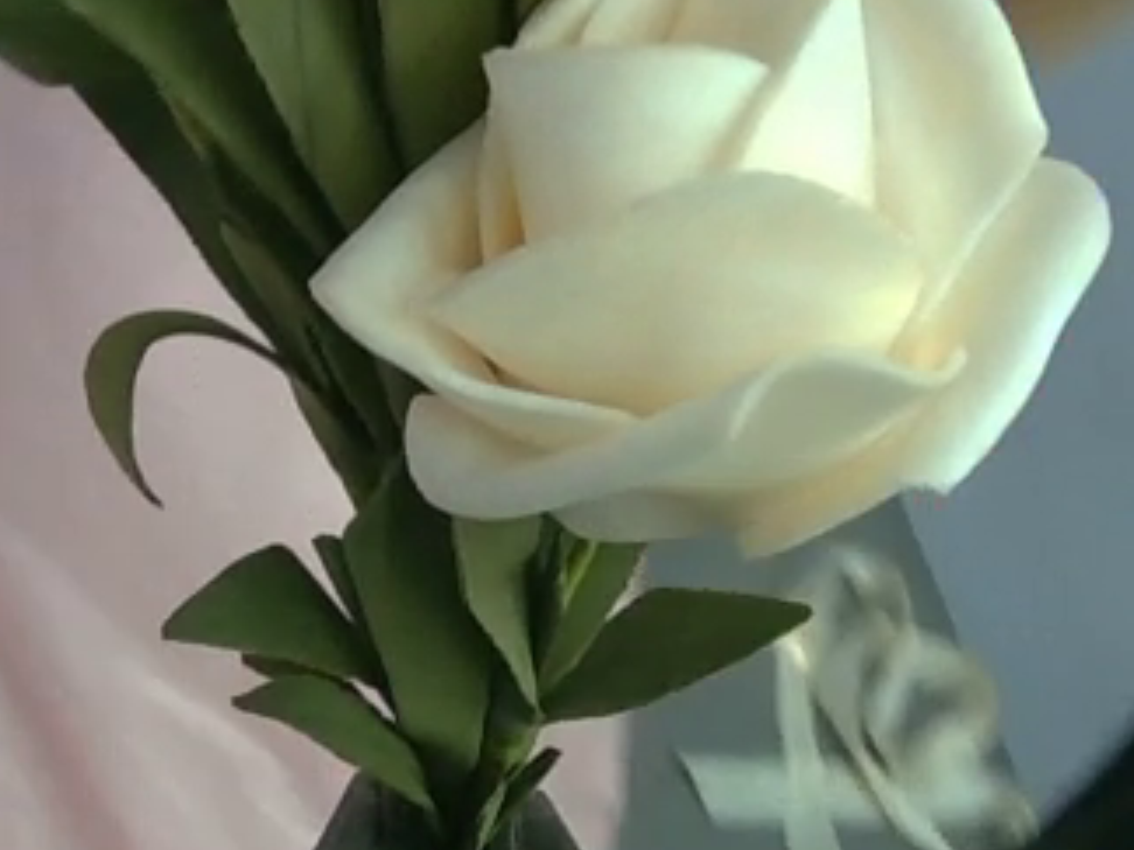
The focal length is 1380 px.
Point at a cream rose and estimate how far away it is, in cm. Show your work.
Location: (747, 264)
Endpoints: (487, 62), (981, 453)
Span in pixels = sqrt((981 - 487)^2 + (453 - 62)^2) = 630 px
Physical span: about 4.3 cm
Depth = focal length * physical span / span in pixels = 1380 * 4.3 / 630 = 9.4 cm
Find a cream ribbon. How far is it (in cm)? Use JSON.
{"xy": [904, 701], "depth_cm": 76.5}
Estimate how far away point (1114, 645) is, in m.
0.824
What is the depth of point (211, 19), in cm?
10.0
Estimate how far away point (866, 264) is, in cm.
8.8
